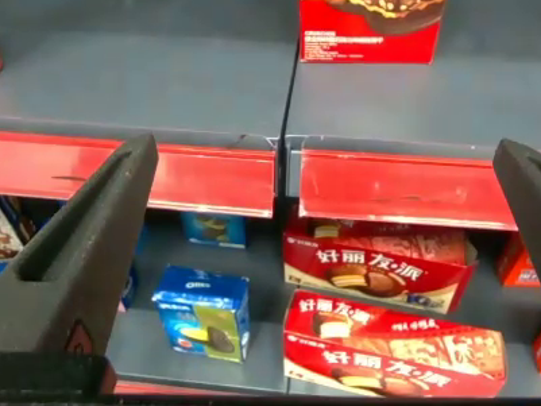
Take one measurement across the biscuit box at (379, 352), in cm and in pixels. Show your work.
Physical size ≈ 21.9 cm
Edge pixels: (284, 332), (505, 379)
Apparent size = √((505 - 284)² + (379 - 332)²) = 226 px
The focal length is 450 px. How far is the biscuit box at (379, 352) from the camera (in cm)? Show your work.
Depth = focal length × physical size / apparent size = 450 × 21.9 / 226 = 43.6 cm
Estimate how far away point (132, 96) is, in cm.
27.6
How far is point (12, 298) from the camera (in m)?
0.07
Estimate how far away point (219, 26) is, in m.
0.35
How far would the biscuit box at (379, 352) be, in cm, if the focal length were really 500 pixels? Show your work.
Depth = focal length × physical size / apparent size = 500 × 21.9 / 226 = 48.5 cm
